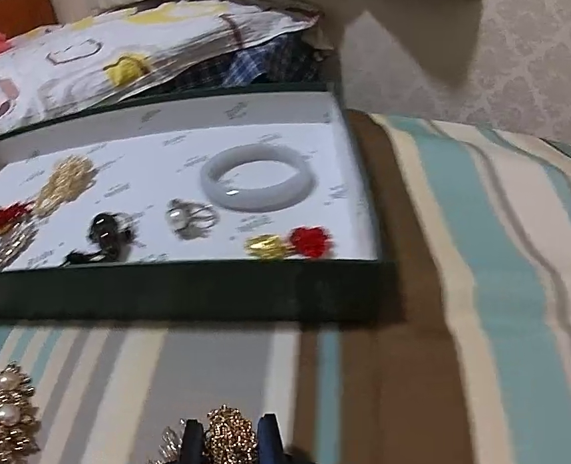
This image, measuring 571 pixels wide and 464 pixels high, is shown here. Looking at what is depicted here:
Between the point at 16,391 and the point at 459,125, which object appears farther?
the point at 459,125

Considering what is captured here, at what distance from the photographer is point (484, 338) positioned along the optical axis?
15.8 centimetres

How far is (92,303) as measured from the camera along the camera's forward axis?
164 millimetres

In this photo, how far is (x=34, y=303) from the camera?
0.17m

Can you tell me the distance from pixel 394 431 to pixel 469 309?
0.07 m

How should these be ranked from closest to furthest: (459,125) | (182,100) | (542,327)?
(542,327), (182,100), (459,125)

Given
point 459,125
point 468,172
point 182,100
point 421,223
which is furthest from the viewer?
point 459,125

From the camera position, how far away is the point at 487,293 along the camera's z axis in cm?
17.9

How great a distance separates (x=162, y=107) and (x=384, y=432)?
0.972 ft

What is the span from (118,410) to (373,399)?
0.319 feet

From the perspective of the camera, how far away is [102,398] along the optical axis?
139 mm

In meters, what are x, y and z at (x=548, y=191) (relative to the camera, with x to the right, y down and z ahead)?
(0.197, -0.043, 0.259)

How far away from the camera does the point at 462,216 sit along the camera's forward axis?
0.23m

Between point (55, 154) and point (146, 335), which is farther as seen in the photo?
point (55, 154)

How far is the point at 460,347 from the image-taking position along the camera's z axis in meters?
0.15

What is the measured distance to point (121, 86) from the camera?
664mm

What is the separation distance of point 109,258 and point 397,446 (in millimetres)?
167

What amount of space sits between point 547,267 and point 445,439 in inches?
5.04

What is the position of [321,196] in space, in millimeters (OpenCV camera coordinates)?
(21, -22, 243)

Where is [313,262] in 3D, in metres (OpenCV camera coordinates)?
(0.010, 0.011, 0.147)

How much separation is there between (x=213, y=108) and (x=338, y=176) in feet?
0.42

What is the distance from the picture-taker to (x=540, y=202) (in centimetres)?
24.8

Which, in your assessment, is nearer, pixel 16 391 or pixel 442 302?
pixel 16 391
